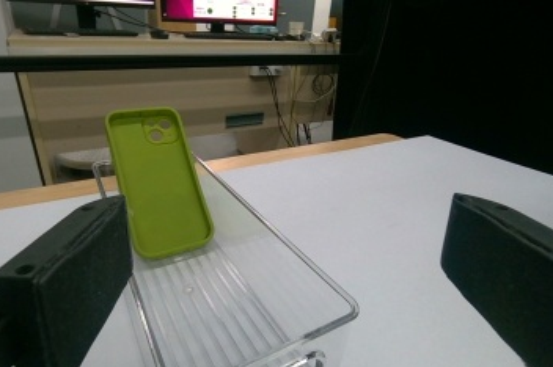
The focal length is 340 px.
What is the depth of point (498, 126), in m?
1.061
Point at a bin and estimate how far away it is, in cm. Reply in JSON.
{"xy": [308, 275], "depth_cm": 20.4}
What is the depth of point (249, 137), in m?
2.163
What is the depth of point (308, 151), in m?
0.658
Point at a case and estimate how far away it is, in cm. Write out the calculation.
Position in the image: (159, 184)
Endpoints: (120, 189), (195, 170)
Apparent size = √((195 - 120)² + (189 - 170)²) = 77 px
Physical size ≈ 7.4 cm
Distance = focal length × physical size / apparent size = 340 × 7.4 / 77 = 32.7 cm
